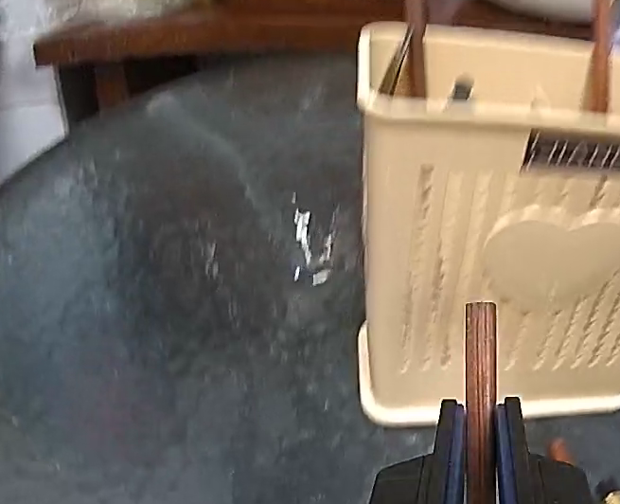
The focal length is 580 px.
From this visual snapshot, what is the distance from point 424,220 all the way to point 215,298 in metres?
0.177

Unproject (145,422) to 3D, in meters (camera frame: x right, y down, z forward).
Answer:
(-0.083, 0.079, 0.266)

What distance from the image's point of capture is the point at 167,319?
318 mm

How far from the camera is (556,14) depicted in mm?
715

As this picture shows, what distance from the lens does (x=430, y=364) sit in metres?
0.234

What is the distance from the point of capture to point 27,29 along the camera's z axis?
71.2cm

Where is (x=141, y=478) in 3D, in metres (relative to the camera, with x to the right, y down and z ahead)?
(-0.082, 0.098, 0.243)

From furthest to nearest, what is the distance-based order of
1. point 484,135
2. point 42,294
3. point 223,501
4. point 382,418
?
point 42,294, point 382,418, point 223,501, point 484,135

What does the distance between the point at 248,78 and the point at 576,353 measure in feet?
1.444

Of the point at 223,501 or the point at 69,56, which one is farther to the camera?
the point at 69,56

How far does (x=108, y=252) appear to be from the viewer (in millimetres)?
365

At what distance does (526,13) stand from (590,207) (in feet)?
2.261

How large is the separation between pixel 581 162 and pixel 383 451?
154mm

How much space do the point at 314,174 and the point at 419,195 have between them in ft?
0.836

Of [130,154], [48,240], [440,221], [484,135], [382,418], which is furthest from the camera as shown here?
[130,154]

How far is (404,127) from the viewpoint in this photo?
16.0cm

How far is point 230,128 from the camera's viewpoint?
484 millimetres

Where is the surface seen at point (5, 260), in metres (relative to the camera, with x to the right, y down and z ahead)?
(-0.214, 0.004, 0.362)

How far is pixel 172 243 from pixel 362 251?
122mm

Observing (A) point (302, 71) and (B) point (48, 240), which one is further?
(A) point (302, 71)

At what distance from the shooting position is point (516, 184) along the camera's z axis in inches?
6.68

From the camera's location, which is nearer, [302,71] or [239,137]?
[239,137]

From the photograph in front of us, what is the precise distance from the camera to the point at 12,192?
425 millimetres
